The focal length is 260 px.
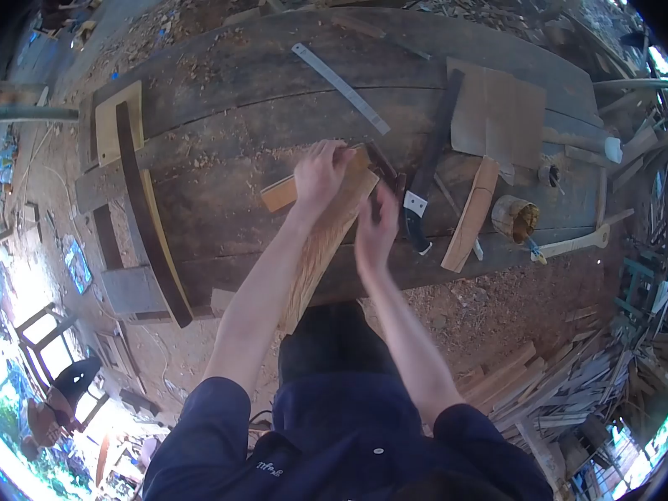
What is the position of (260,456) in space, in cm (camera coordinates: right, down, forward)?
(-8.1, 22.9, 20.8)

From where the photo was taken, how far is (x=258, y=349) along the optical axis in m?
0.340

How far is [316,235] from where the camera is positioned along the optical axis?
1.853 feet

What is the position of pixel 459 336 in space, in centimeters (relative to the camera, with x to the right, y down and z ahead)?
(89.0, 60.0, 159.7)

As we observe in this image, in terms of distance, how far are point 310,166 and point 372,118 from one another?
234 mm

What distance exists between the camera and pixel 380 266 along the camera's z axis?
0.444 metres

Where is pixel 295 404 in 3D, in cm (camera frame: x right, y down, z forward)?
(-8.2, 33.0, 47.7)

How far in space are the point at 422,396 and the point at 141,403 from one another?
2.488 meters

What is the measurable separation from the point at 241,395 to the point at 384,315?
282 mm

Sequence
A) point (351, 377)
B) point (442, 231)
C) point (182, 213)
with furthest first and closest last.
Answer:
point (442, 231) > point (182, 213) > point (351, 377)

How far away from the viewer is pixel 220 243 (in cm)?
61.3

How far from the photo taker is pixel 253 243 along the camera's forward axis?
2.036 feet

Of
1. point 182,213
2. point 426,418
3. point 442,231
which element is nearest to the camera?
point 426,418

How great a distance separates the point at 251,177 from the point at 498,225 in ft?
2.197

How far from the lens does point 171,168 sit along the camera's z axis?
54.2cm

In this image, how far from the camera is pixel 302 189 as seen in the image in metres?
0.453

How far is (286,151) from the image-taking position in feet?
1.850

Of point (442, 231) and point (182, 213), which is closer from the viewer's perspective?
point (182, 213)

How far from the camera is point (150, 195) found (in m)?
0.536

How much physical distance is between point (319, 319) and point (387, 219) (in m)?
0.370

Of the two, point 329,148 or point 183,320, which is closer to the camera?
point 329,148

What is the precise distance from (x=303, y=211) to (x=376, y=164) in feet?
0.840
